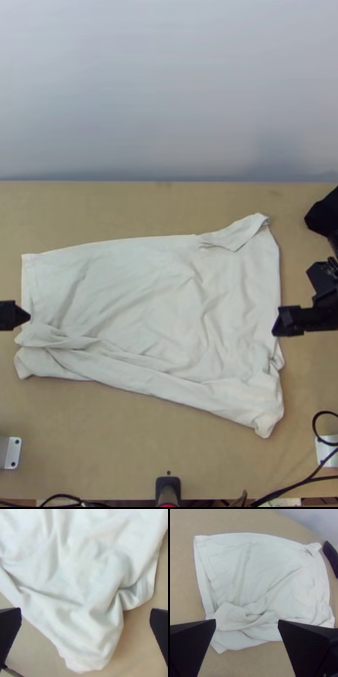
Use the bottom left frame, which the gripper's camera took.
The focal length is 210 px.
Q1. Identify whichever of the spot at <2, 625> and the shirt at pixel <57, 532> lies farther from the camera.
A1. That's the shirt at pixel <57, 532>.

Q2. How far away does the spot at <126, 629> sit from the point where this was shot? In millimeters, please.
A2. 288 mm from the camera.

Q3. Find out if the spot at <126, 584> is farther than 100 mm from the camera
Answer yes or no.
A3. Yes.

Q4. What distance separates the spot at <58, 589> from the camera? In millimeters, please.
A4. About 306 mm from the camera.

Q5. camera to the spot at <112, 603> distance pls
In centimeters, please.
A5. Looks like 26.0 cm.

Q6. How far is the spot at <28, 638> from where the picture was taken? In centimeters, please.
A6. Estimated at 36.3 cm.

